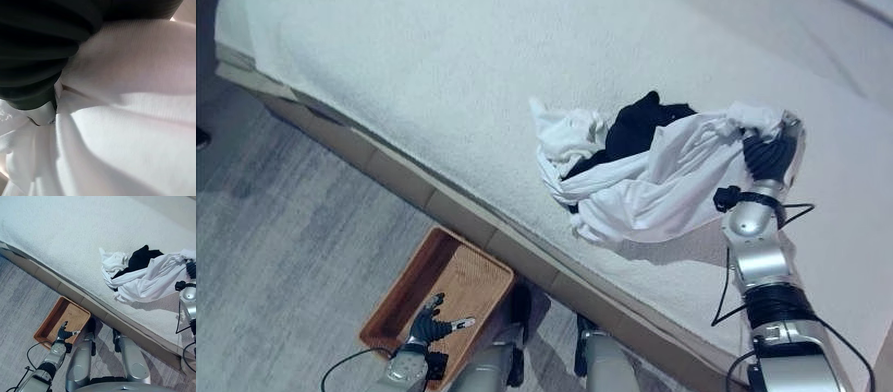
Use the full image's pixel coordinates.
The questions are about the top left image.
the point at x=32, y=166 → the point at x=20, y=16 length (inches)	5.1
closer to viewer the point at x=28, y=177 vs the point at x=81, y=36	point at x=81, y=36
camera depth of the point at x=32, y=166 (inches)	5.0
camera range gap the point at x=181, y=186 over the point at x=41, y=55 (inches)	0.8
depth at the point at x=20, y=16 (inches)	1.8
estimated depth of the point at x=14, y=78 (inches)	2.7
